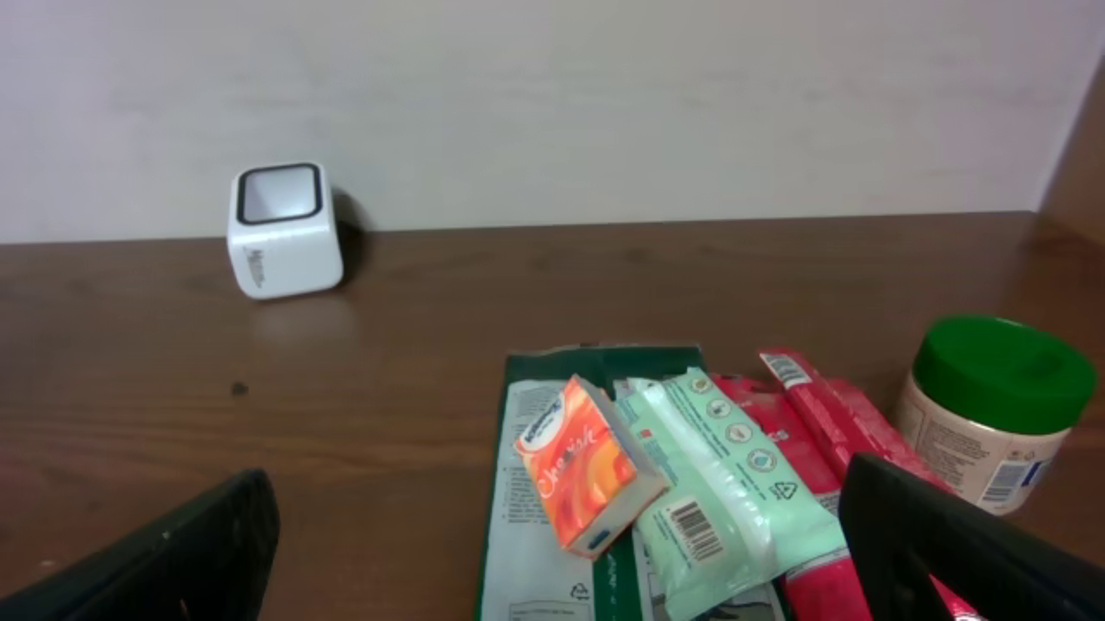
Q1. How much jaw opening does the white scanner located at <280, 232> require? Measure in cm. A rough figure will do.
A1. 9 cm wide.

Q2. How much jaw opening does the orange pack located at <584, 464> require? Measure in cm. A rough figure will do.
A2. 5 cm wide.

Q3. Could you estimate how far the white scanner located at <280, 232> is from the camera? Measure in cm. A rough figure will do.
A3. Looks like 46 cm.

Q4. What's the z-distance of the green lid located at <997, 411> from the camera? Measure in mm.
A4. Maybe 248 mm.

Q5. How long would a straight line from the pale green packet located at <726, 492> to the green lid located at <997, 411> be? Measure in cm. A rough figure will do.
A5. My estimate is 13 cm.

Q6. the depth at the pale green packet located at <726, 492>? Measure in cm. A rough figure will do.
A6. Somewhere near 25 cm.

